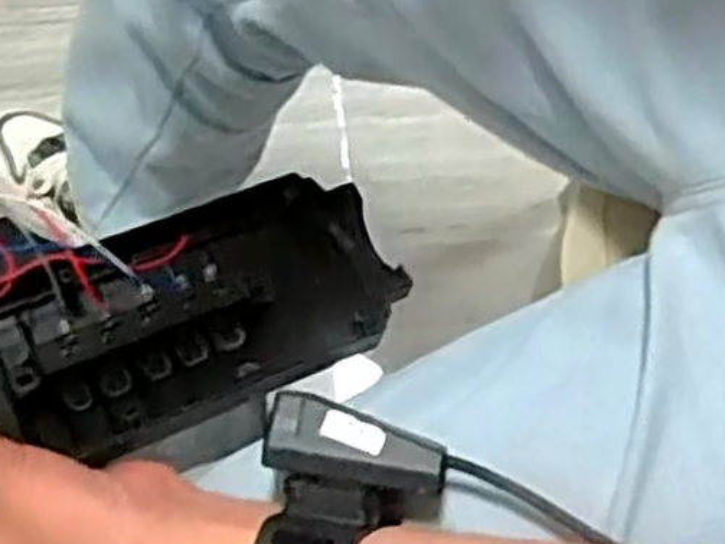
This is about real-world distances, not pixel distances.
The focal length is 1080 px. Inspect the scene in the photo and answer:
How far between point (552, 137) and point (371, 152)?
540mm

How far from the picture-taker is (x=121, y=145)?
79.6cm

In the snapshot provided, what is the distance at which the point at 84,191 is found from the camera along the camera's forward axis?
0.851 m

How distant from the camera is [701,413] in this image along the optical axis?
0.425m

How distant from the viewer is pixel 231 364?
47.9cm

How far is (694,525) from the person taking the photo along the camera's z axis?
40.4 cm

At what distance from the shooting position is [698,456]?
0.417 metres

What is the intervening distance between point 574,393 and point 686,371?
0.047 metres

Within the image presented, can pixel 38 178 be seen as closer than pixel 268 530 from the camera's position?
No

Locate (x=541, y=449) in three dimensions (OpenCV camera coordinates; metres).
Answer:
(0.072, 0.072, 0.431)

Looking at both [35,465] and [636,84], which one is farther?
[636,84]

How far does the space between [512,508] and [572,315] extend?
128 millimetres

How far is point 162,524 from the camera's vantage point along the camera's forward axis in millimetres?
388

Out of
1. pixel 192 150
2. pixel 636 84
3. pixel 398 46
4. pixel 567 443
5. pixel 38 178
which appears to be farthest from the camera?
pixel 38 178

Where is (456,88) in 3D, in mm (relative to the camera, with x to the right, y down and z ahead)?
(48, -92, 565)

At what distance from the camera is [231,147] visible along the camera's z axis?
0.797 metres

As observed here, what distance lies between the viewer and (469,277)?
1030 mm

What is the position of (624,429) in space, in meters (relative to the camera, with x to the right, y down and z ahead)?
(0.104, 0.063, 0.426)

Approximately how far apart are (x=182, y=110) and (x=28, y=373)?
328mm

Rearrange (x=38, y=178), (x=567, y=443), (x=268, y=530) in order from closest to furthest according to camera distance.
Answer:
(x=268, y=530) → (x=567, y=443) → (x=38, y=178)

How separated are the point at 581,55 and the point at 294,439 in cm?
22.3

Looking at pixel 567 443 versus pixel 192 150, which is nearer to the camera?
pixel 567 443

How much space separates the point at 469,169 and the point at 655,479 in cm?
68.2
